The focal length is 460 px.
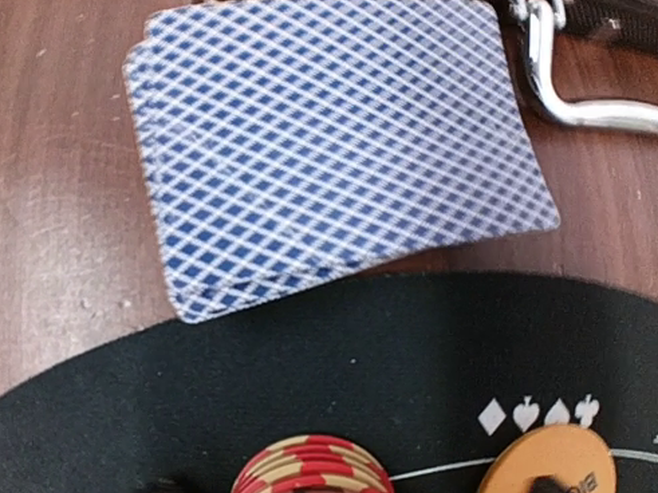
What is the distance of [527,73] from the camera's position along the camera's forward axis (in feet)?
0.39

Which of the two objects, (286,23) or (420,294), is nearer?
(286,23)

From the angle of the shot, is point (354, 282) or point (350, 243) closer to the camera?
point (350, 243)

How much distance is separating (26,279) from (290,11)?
0.09 m

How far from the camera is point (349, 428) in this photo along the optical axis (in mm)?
102

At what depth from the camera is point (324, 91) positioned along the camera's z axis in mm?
89

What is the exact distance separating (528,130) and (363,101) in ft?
0.22

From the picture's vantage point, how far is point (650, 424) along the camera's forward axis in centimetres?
11.4

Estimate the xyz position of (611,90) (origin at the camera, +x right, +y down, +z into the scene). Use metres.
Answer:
(0.104, -0.059, 0.140)

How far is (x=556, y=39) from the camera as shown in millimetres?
141

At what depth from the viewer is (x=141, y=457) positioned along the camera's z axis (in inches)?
3.68

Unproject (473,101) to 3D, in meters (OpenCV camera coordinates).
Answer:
(0.032, -0.033, 0.096)

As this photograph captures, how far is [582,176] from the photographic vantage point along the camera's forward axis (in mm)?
130

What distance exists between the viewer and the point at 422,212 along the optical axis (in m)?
0.09

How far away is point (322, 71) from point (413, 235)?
0.04 m

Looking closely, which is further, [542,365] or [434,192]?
[542,365]

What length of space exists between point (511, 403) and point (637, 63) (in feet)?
0.48

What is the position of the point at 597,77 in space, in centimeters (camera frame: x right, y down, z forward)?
(9.8, -6.4, 14.0)

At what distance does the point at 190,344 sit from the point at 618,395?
0.403 feet

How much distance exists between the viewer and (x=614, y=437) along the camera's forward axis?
0.11m

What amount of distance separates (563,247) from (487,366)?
44mm
